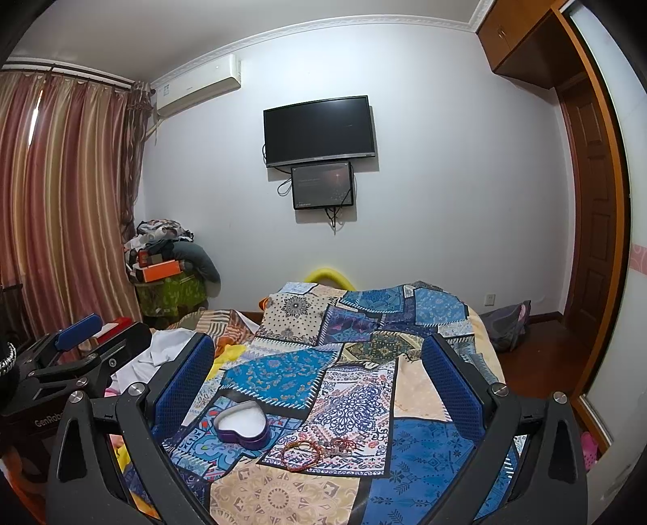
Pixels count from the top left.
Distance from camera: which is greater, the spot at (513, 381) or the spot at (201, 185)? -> the spot at (201, 185)
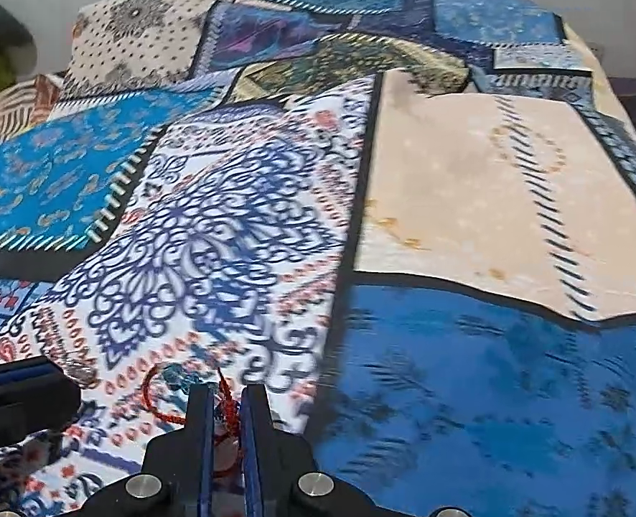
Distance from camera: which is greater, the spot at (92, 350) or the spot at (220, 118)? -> the spot at (220, 118)
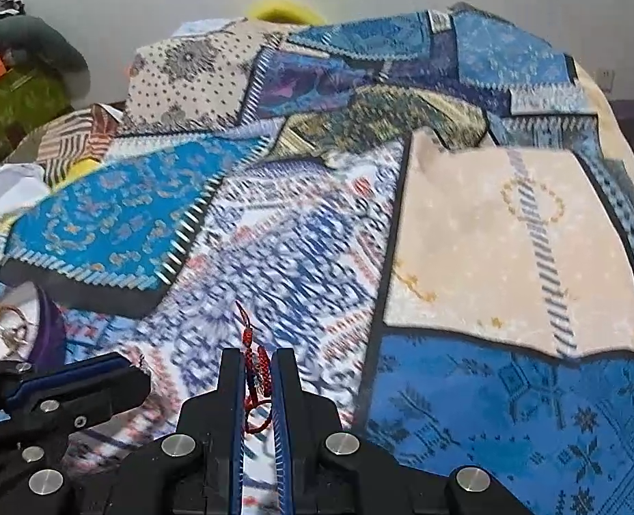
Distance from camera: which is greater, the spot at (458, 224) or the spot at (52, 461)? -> the spot at (458, 224)
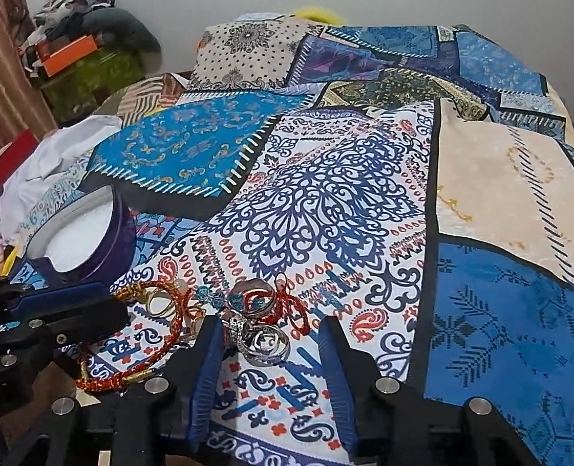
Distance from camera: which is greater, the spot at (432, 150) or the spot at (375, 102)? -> the spot at (375, 102)
